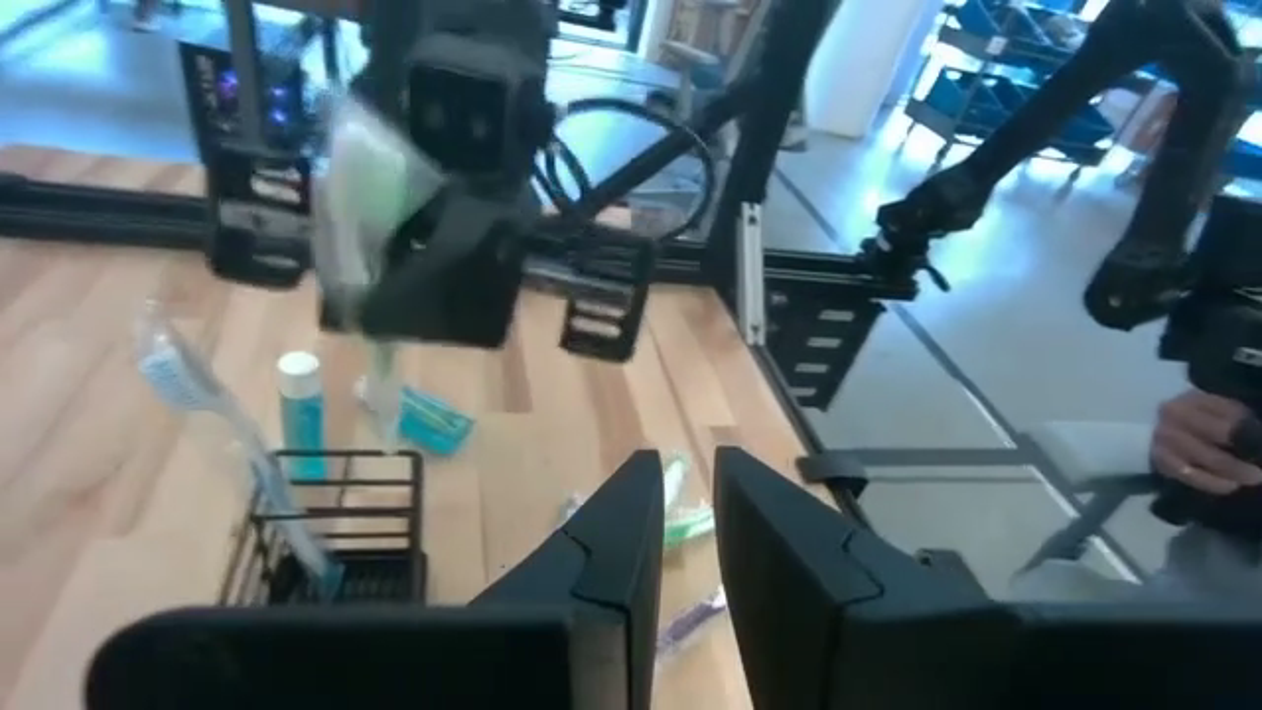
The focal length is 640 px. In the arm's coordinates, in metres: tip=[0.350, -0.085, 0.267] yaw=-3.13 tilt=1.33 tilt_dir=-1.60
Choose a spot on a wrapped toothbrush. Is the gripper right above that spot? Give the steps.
Wrapped toothbrush: pixel (198, 385)
Going straight down, the gripper lands: below the image
Offset right in the image ≈ -0.157 m
Offset up in the image ≈ 0.107 m
Image right, in the arm's axes = (cos(yaw), sin(yaw)) = (cos(-3.13), sin(-3.13)) = (-1.000, -0.012)
Image up, in the arm's axes = (-sin(yaw), cos(yaw)) = (0.012, -1.000)
Move = offset right × image right + offset up × image up = -0.157 × (-1.000, -0.012) + 0.107 × (0.012, -1.000) = (0.158, -0.105) m
Target = tip + move = (0.350, -0.085) + (0.158, -0.105) = (0.508, -0.190) m
Length of the move = √(0.158² + (-0.105)²) = 0.190 m
Lined up (within 0.02 m)? 0.190 ≥ 0.02, so no
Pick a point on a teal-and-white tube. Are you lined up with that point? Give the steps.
Teal-and-white tube: pixel (296, 403)
Going straight down, the gripper lands: below the image
Offset right in the image ≈ -0.180 m
Offset up in the image ≈ 0.221 m
Image right, in the arm's axes = (cos(yaw), sin(yaw)) = (cos(-3.13), sin(-3.13)) = (-1.000, -0.012)
Image up, in the arm's axes = (-sin(yaw), cos(yaw)) = (0.012, -1.000)
Move = offset right × image right + offset up × image up = -0.180 × (-1.000, -0.012) + 0.221 × (0.012, -1.000) = (0.183, -0.219) m
Target = tip + move = (0.350, -0.085) + (0.183, -0.219) = (0.533, -0.304) m
Length of the move = √(0.183² + (-0.219)²) = 0.285 m
Lined up (within 0.02 m)? 0.285 ≥ 0.02, so no
